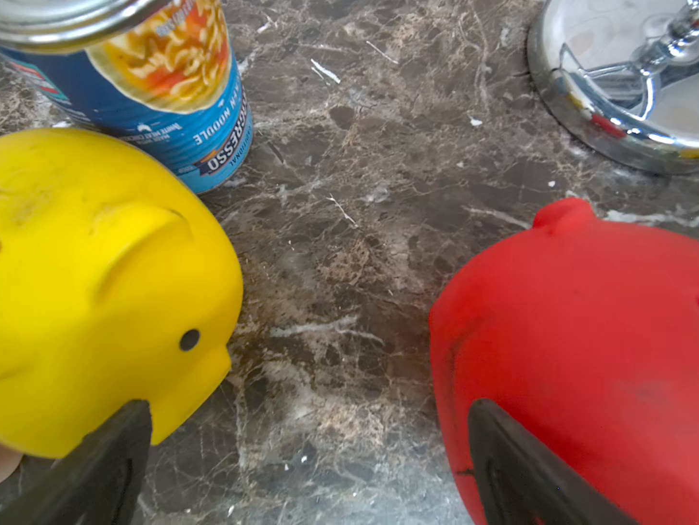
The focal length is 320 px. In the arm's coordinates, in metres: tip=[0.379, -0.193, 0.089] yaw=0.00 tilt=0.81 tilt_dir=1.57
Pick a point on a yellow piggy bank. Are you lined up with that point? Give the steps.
Yellow piggy bank: at (68, 284)
Where the gripper would land, going straight down: (307, 391)
Offset right in the picture ≈ -0.061 m
Offset up in the picture ≈ 0.033 m
Picture right, in the arm's axes = (cos(yaw), sin(yaw)) = (cos(0.00), sin(0.00)) = (1.000, 0.000)
Picture up, in the arm's axes = (-sin(yaw), cos(yaw)) = (0.000, 1.000)
Move = offset right * picture right + offset up * picture up = -0.061 * (1.000, 0.000) + 0.033 * (0.000, 1.000) = (-0.061, 0.033) m
Target = tip + move = (0.379, -0.193) + (-0.061, 0.033) = (0.318, -0.160) m
Length of the move = sqrt((-0.061)^2 + 0.033^2) = 0.069 m
Lined up (within 0.02 m)? 0.069 >= 0.02, so no
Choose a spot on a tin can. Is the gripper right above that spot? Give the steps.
Tin can: at (104, 21)
Where the gripper would land, going straight down: (307, 391)
Offset right in the picture ≈ -0.060 m
Offset up in the picture ≈ 0.104 m
Picture right, in the arm's axes = (cos(yaw), sin(yaw)) = (cos(0.00), sin(0.00)) = (1.000, 0.000)
Picture up, in the arm's axes = (-sin(yaw), cos(yaw)) = (0.000, 1.000)
Move = offset right * picture right + offset up * picture up = -0.060 * (1.000, 0.000) + 0.104 * (0.000, 1.000) = (-0.060, 0.104) m
Target = tip + move = (0.379, -0.193) + (-0.060, 0.104) = (0.319, -0.089) m
Length of the move = sqrt((-0.060)^2 + 0.104^2) = 0.120 m
Lined up (within 0.02 m)? 0.120 >= 0.02, so no
